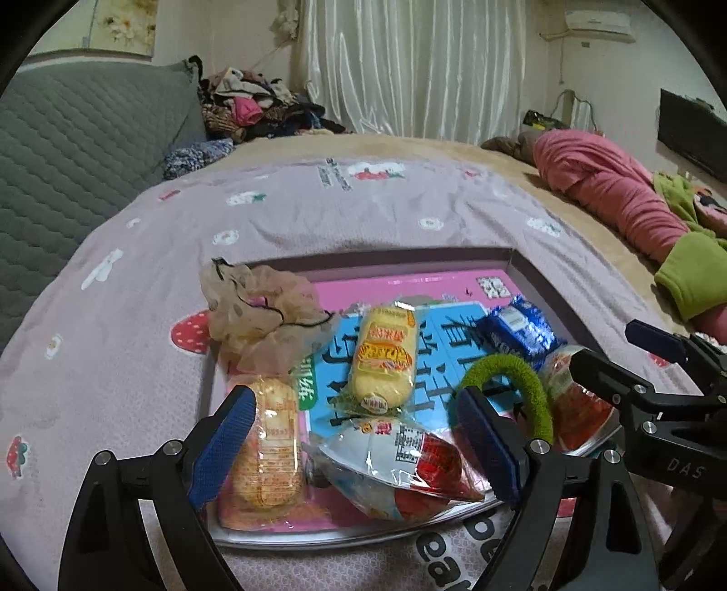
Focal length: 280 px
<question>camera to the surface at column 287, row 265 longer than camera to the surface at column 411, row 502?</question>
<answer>Yes</answer>
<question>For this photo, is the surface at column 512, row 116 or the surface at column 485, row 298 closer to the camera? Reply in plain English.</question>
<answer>Between the surface at column 485, row 298 and the surface at column 512, row 116, the nearer to the camera turns out to be the surface at column 485, row 298.</answer>
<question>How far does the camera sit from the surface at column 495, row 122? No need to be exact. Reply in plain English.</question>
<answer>The surface at column 495, row 122 is at a depth of 214 centimeters.</answer>
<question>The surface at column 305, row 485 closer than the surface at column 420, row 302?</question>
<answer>Yes</answer>
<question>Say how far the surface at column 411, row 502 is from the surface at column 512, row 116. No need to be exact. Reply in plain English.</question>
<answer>Measured point to point, the surface at column 411, row 502 and the surface at column 512, row 116 are 332 centimeters apart.</answer>
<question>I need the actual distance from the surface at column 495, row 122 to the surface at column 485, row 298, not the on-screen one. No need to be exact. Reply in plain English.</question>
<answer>The estimated distance from the surface at column 485, row 298 to the surface at column 495, row 122 is 297 centimeters.</answer>
